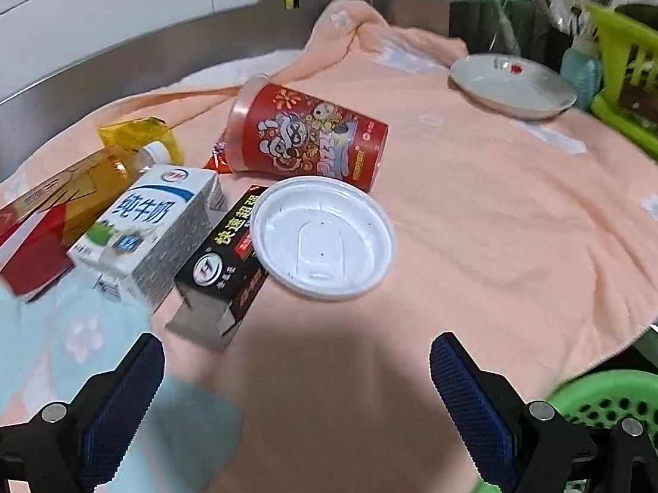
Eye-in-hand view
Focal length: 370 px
1. To end up at the white dish at (512, 86), should the white plastic cup lid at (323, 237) be nudged left or right?
right
2. Is the white plastic cup lid too wide relative to a 6 cm gripper opening? Reply YES or NO.
YES.
3. Going by the photo, to move the red printed cup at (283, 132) to where the white dish at (512, 86) is, would you go right or left?
right
4. On the screen, to get to the white dish at (512, 86), which vertical direction does the white plastic cup lid need to take?
up
